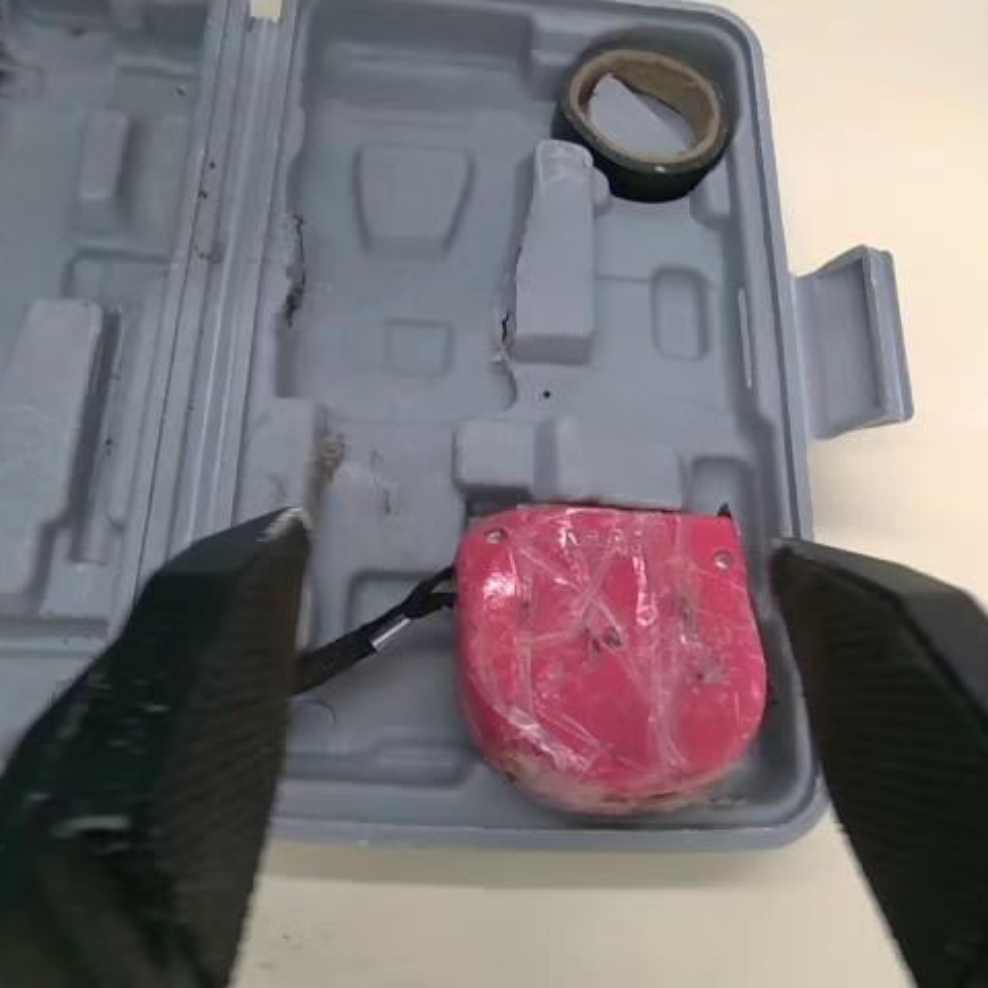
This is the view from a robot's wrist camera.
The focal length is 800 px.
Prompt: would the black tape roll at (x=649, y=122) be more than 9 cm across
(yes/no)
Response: No.

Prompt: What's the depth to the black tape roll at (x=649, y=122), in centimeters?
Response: I'd estimate 20.4 cm.

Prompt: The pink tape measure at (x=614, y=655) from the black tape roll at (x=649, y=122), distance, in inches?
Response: They're about 5.5 in apart.

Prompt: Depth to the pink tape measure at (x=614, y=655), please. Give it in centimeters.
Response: I'd estimate 14.4 cm.

